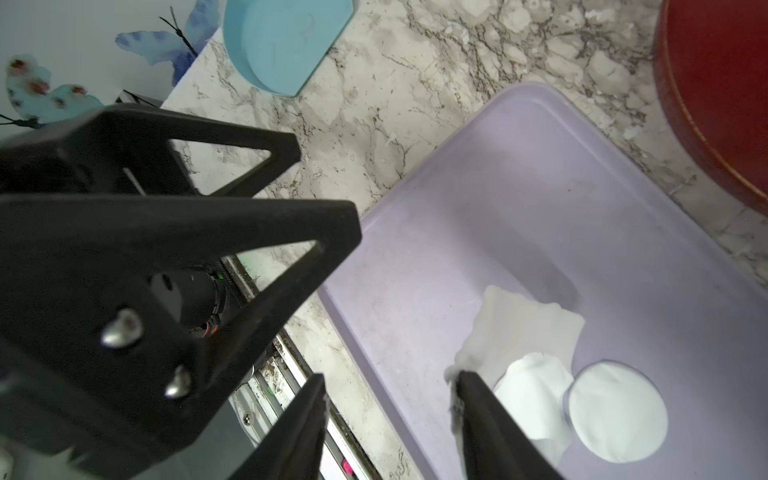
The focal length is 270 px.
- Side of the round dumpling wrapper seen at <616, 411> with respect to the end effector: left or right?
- right
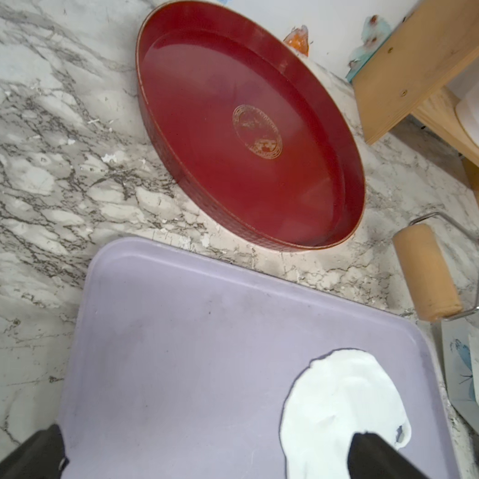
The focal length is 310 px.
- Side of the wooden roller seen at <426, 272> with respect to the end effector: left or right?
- right
